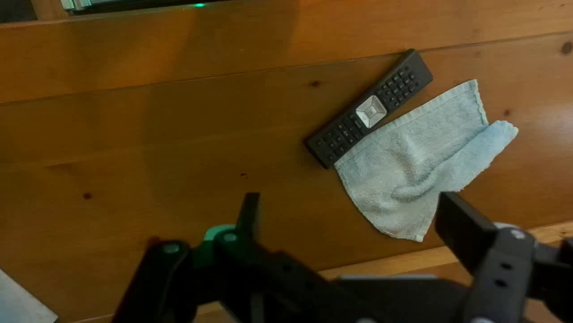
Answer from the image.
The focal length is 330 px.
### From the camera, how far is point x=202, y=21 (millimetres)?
Its depth is about 401 mm.

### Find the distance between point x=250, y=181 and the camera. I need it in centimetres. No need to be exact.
Approximately 46 cm.

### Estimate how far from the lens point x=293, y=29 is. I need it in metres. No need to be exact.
It's 0.42 m away.

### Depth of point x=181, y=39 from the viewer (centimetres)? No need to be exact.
It's about 40 cm away.

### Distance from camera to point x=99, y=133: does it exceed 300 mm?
yes

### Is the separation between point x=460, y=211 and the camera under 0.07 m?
no

